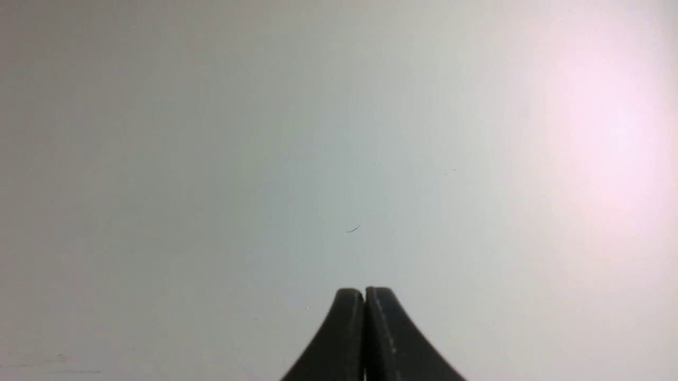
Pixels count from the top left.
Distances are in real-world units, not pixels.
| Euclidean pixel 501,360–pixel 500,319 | 3.0 cm |
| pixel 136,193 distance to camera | 34.1 cm |
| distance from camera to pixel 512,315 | 37.1 cm |
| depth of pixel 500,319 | 36.9 cm |
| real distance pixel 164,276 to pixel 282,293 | 8.2 cm |
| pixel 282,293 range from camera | 34.6 cm |
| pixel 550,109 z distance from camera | 40.4 cm |
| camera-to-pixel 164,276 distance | 33.5 cm |
